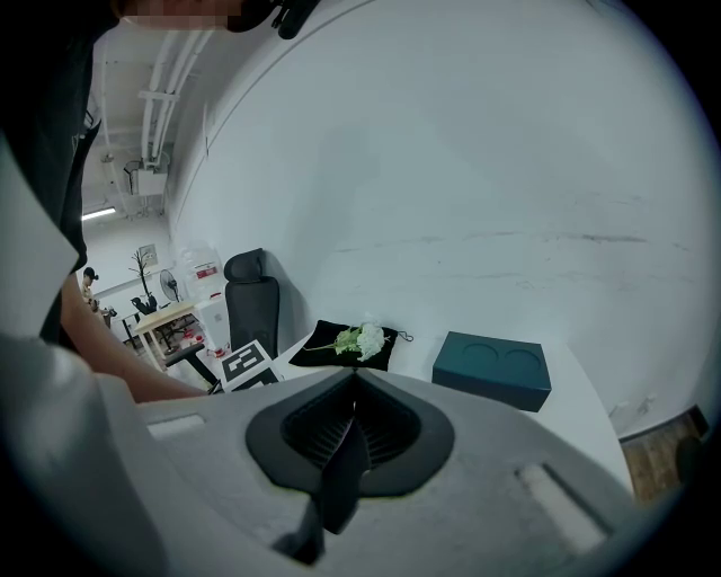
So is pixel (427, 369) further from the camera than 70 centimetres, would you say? No
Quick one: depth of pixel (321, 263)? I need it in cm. 64.5 centimetres
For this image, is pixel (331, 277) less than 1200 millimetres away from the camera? Yes
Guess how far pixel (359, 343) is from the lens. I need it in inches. 17.8 inches
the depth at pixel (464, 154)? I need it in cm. 32.0 centimetres
